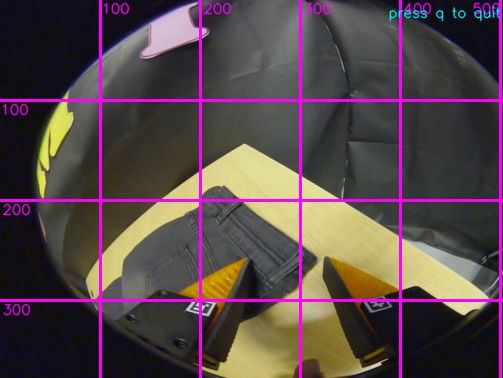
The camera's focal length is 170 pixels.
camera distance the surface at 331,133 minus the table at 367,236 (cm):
33.9
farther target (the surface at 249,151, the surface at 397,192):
surface at 397,192
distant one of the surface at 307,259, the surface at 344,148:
surface at 344,148
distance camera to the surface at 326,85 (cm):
37.5
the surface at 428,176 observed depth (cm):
34.8
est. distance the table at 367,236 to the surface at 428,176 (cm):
55.5
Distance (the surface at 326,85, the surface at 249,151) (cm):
33.0
